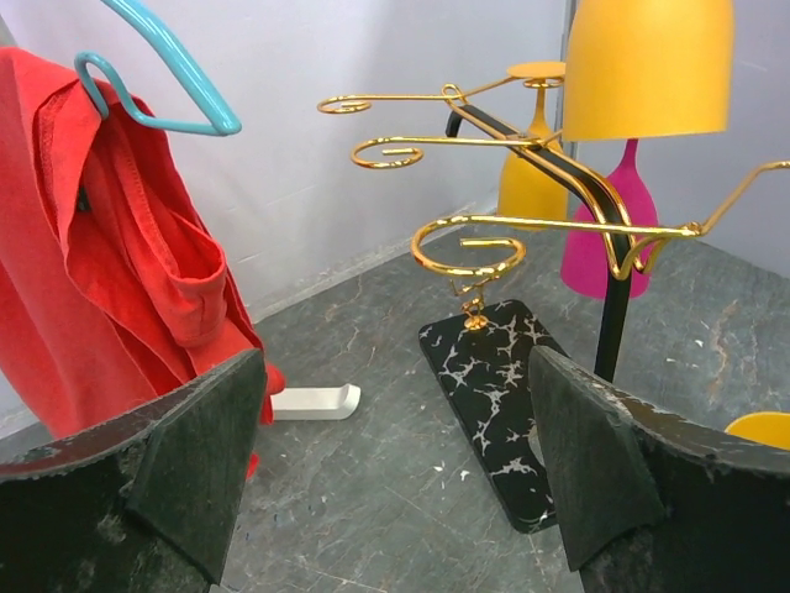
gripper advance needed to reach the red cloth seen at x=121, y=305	87 mm
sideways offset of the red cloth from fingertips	154 mm left
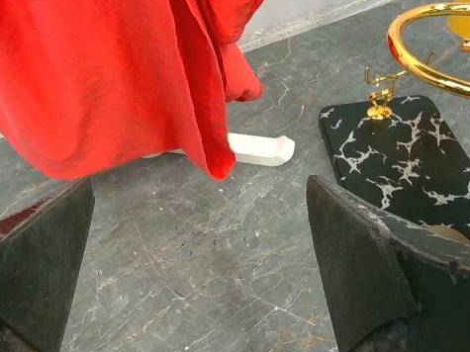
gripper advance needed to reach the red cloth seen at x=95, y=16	170 mm
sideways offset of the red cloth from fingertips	77 mm left
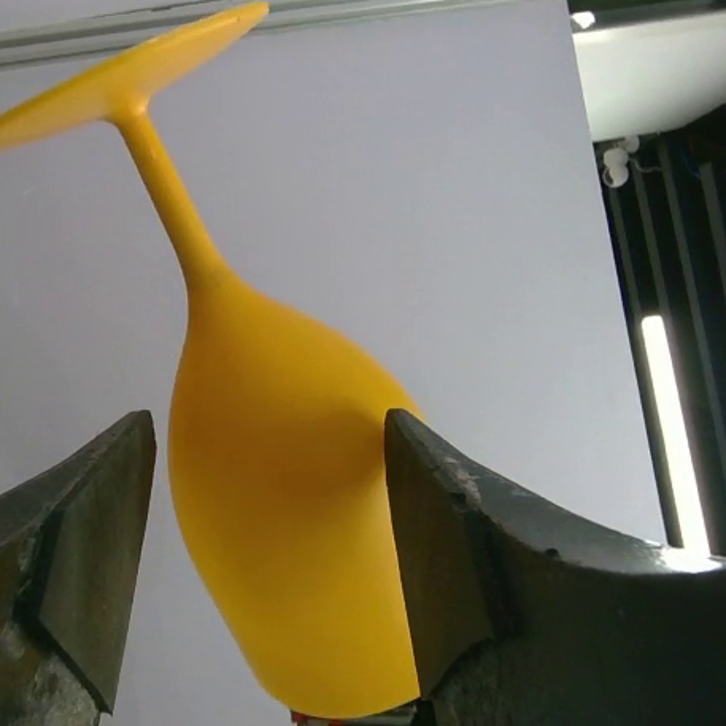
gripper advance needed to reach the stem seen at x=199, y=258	33 mm
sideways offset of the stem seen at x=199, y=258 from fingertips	16 mm left
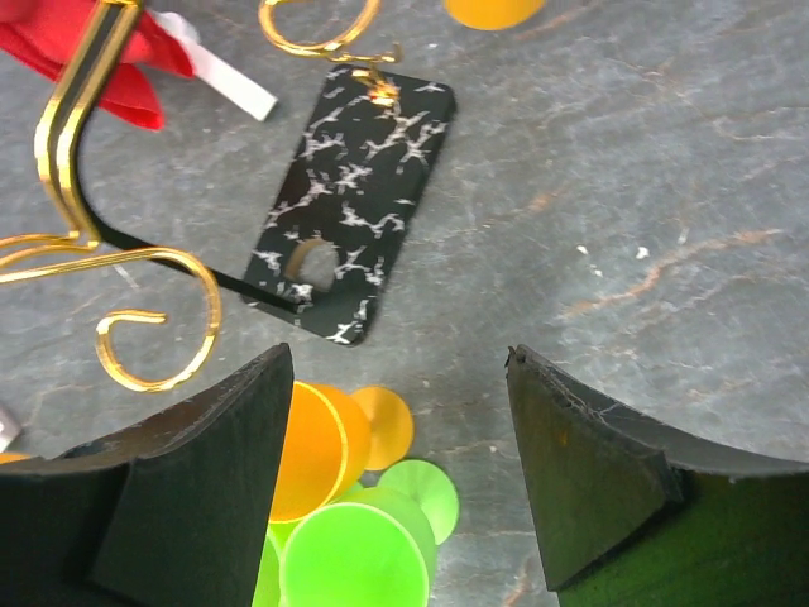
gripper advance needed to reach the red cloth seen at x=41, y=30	306 mm
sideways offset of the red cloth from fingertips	266 mm left
